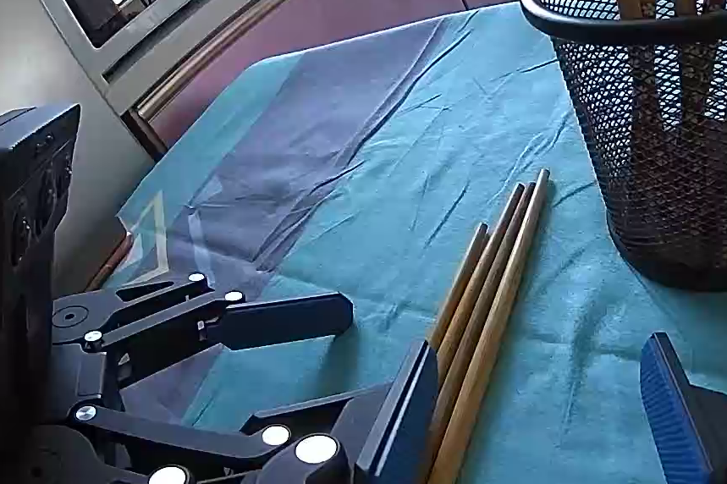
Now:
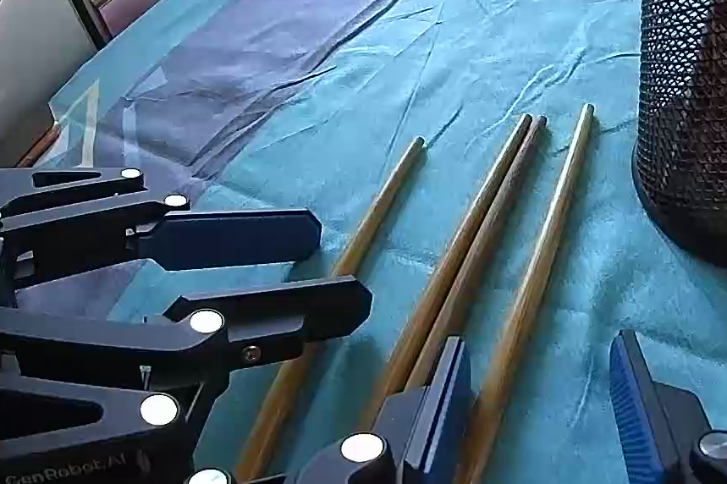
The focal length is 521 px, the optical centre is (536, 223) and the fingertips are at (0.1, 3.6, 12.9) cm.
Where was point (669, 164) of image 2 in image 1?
[625, 213]
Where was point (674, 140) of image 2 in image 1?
[625, 193]
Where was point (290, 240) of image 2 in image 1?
[329, 318]
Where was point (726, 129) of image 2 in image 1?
[661, 174]
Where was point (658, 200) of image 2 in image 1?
[625, 242]
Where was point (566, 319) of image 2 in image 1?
[554, 351]
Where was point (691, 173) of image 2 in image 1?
[644, 216]
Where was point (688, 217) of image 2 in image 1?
[649, 252]
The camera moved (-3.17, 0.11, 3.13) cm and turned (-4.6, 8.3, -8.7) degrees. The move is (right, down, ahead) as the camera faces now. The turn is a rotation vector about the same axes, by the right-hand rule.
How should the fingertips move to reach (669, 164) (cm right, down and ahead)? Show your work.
Same point in image 1: (625, 213)
Lens distortion: small
With the camera's turn undone = (625, 213) rotated by (4.6, -8.3, 8.7) degrees = (553, 179)
Shift in x = 553 − 669 = -116 px
Pixels from centre = 553 − 536 = 17 px
Depth = (focal length × move right − pixels from centre × move ahead) / shift = (521 × (-3.17) − 17 × 3.13) / (-116) = (-1651.57 − 53.21) / (-116) = -1704.78 / (-116) = 14.7 cm
Right of the camera = (x − centre x) × depth / focal length = (669 − 536) × 14.7 / 521 = 3.8 cm
Down from the camera = (y − centre y) × depth / focal length = (164 − 223) × 14.7 / 521 = -1.7 cm
From the fingertips = (right, down, depth) − fingertips = (3.8, -1.7, 14.7) − (0.1, 3.6, 12.9) = (3.7, -5.3, 1.8) cm
Between the fingers? no
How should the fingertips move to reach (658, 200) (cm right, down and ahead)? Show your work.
Same point in image 1: (625, 242)
Lens distortion: small
With the camera's turn undone = (625, 242) rotated by (4.6, -8.3, 8.7) degrees = (548, 208)
Shift in x = 548 − 658 = -110 px
Pixels from centre = 548 − 536 = 12 px
Depth = (focal length × move right − pixels from centre × move ahead) / shift = (521 × (-3.17) − 12 × 3.13) / (-110) = (-1651.57 − 37.56) / (-110) = -1689.13 / (-110) = 15.4 cm
Right of the camera = (x − centre x) × depth / focal length = (658 − 536) × 15.4 / 521 = 3.6 cm
Down from the camera = (y − centre y) × depth / focal length = (200 − 223) × 15.4 / 521 = -0.7 cm
From the fingertips = (right, down, depth) − fingertips = (3.6, -0.7, 15.4) − (0.1, 3.6, 12.9) = (3.5, -4.3, 2.5) cm
Between the fingers? no
